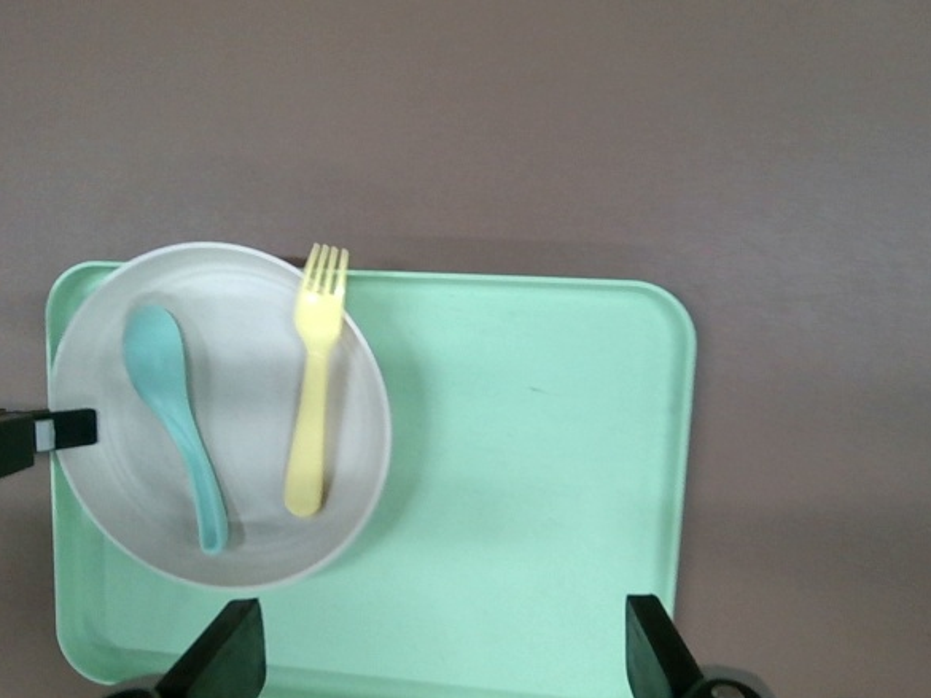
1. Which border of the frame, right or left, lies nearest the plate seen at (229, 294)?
left
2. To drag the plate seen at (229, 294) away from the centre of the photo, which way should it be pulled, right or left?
left
